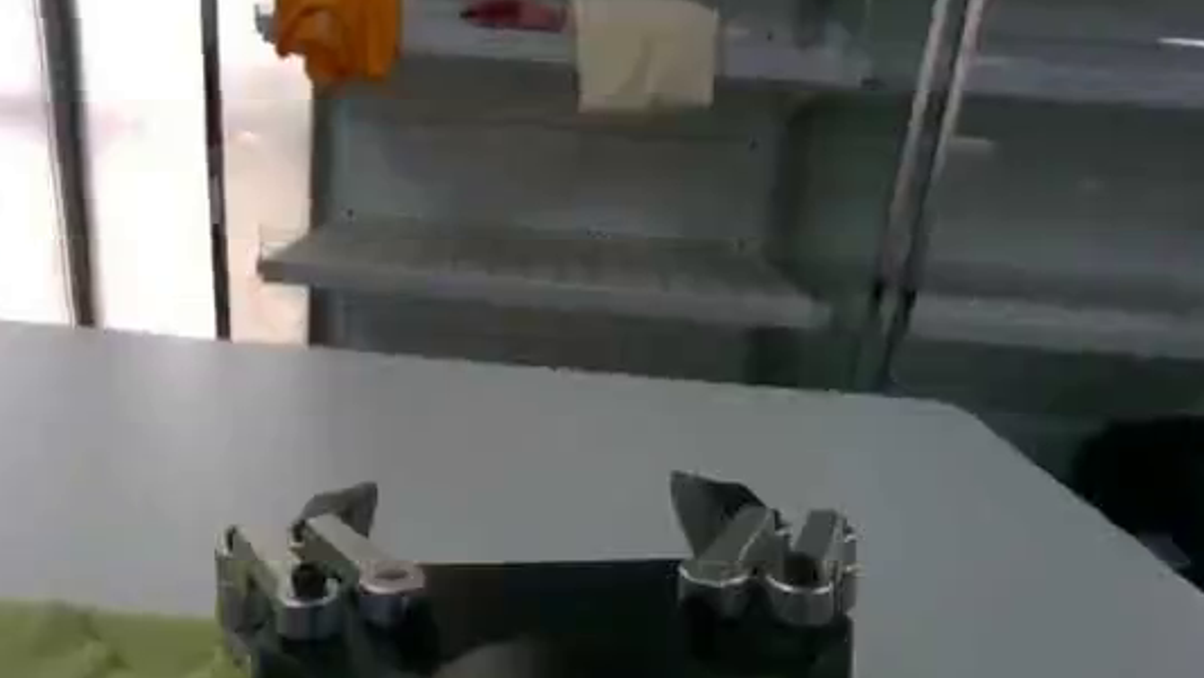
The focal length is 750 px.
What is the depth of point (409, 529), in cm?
39.7
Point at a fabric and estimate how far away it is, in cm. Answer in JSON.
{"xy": [647, 37], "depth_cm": 105.5}
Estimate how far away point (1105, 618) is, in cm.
36.8
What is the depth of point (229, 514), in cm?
39.7
